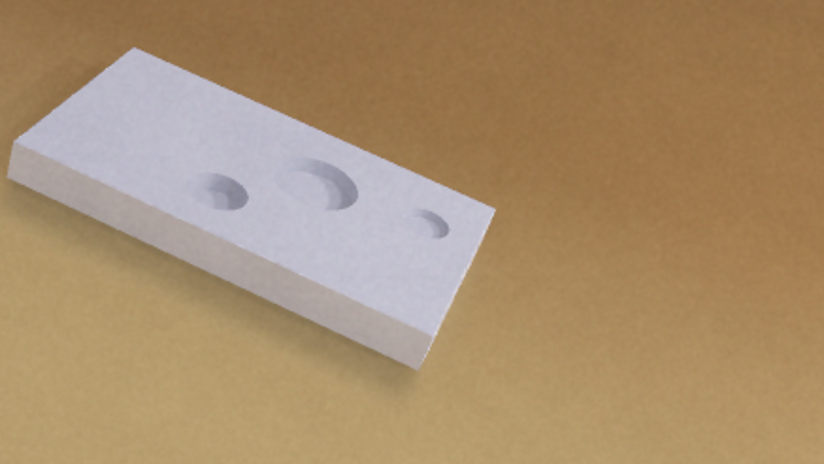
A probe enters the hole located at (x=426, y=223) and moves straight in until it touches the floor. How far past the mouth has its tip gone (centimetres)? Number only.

0.4

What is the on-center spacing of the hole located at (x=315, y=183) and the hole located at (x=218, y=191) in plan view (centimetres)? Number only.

4.0

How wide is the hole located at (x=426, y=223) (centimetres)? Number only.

1.7

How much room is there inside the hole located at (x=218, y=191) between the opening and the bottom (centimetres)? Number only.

0.7

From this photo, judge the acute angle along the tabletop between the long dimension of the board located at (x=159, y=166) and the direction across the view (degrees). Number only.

17

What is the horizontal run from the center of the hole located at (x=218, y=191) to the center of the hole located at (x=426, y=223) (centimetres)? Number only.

7.7

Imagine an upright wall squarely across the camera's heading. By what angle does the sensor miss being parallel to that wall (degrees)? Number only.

33

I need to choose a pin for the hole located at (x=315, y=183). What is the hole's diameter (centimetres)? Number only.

3.2

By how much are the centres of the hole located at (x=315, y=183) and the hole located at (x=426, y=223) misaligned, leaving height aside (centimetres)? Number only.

4.2

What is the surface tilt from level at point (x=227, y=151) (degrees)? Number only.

0

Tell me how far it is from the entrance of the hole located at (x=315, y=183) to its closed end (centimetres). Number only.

0.6

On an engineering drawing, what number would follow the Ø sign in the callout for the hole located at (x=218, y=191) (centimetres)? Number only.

2.2

